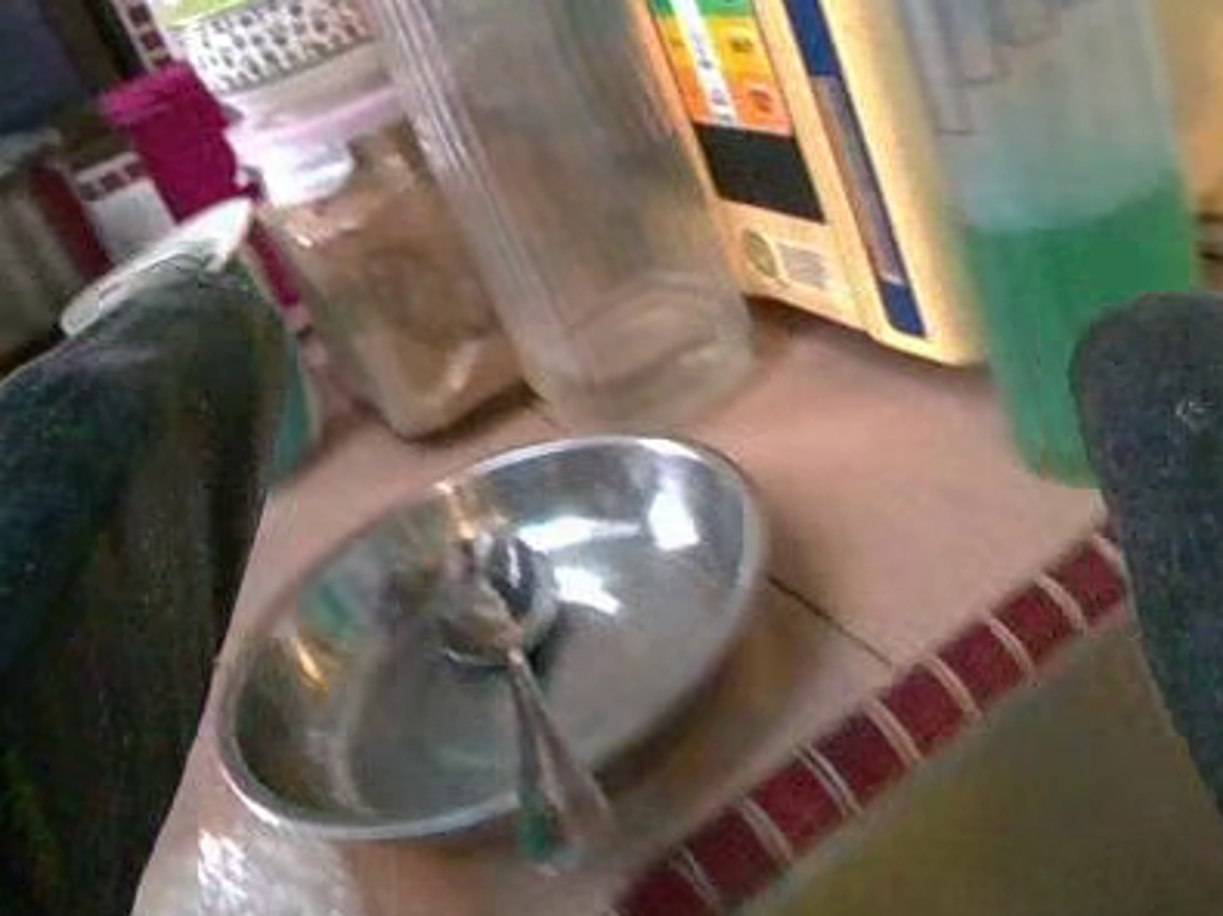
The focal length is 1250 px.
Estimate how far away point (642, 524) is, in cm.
38.3
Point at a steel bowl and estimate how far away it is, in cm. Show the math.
Pixel: (357, 731)
Endpoints: (229, 779), (755, 501)
Size in the image = √((755 - 229)² + (779 - 501)²) = 595 px
True size ≈ 15.6 cm
Distance from the camera = focal length × true size / size in the image = 1250 × 15.6 / 595 = 32.8 cm
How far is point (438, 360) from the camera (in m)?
0.497
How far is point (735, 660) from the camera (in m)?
0.335
